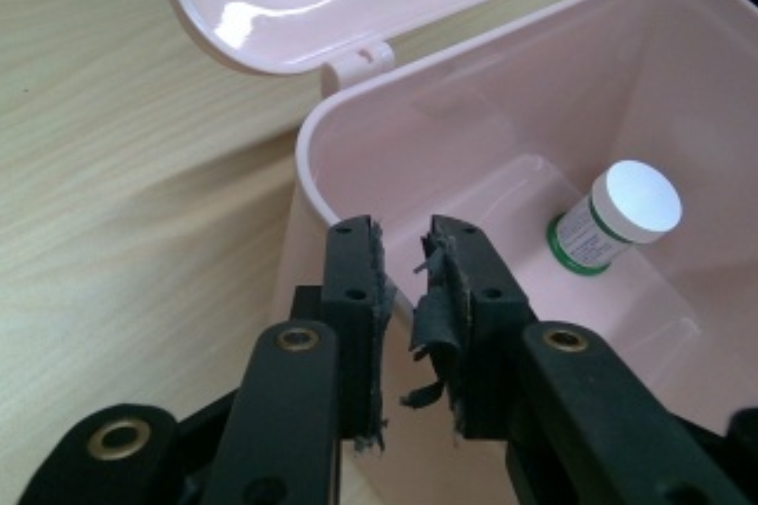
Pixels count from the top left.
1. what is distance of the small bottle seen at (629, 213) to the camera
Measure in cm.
Close to 23.2 cm.
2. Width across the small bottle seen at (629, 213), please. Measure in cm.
That'd be about 3.2 cm.
